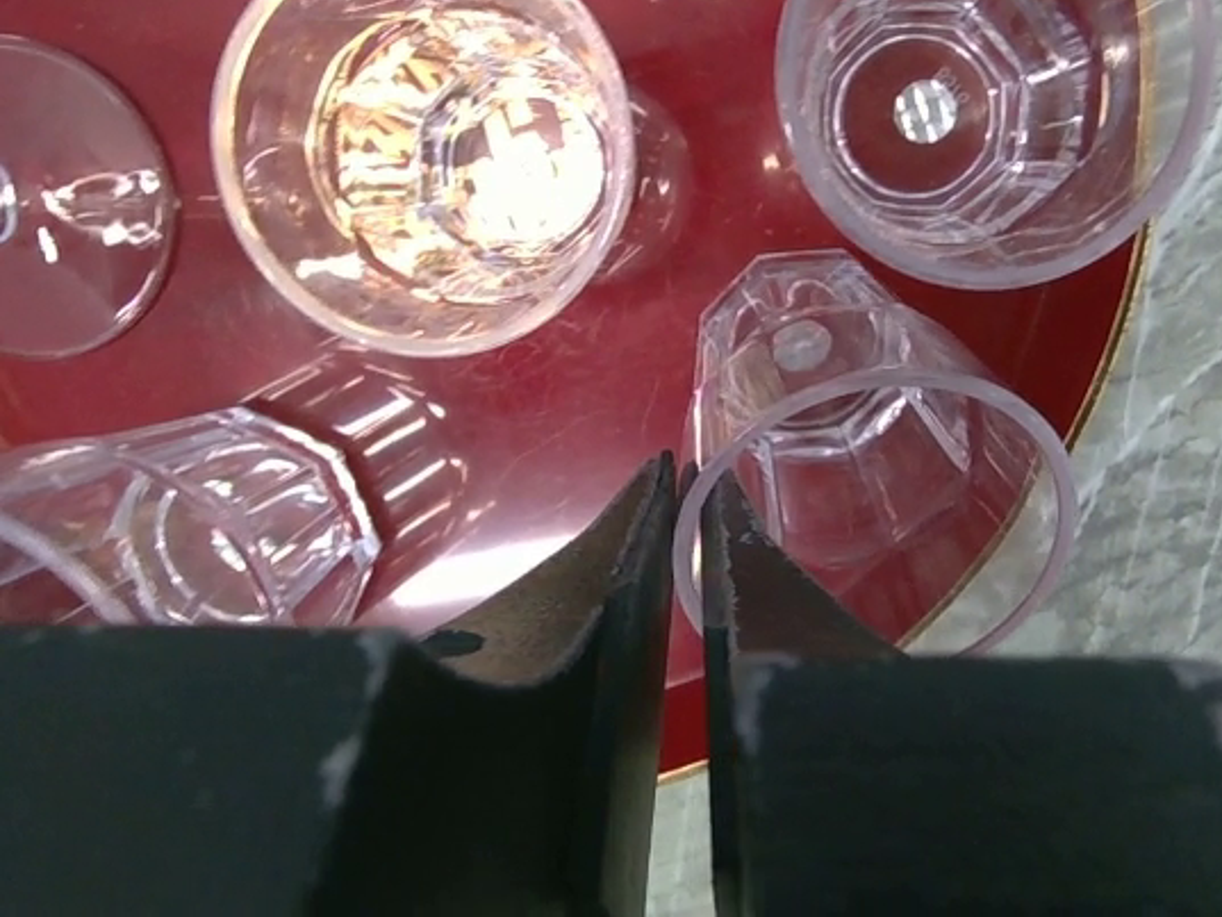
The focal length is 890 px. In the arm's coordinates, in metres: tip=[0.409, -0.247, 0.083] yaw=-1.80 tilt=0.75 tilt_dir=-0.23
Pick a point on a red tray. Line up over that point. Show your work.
Red tray: pixel (517, 438)
Going straight down, the gripper lands at: (703, 417)
Offset right in the picture ≈ -0.046 m
Offset up in the picture ≈ -0.006 m
Picture right, in the arm's axes = (cos(yaw), sin(yaw)) = (cos(-1.80), sin(-1.80)) = (-0.227, -0.974)
Picture up, in the arm's axes = (-sin(yaw), cos(yaw)) = (0.974, -0.227)
Move = offset right · picture right + offset up · picture up = -0.046 · (-0.227, -0.974) + (-0.006) · (0.974, -0.227) = (0.005, 0.046) m
Goal = tip + move = (0.409, -0.247) + (0.005, 0.046) = (0.414, -0.201) m
Length of the move = √(0.005² + 0.046²) = 0.046 m
Already lined up (within 0.02 m)? 0.046 ≥ 0.02, so no
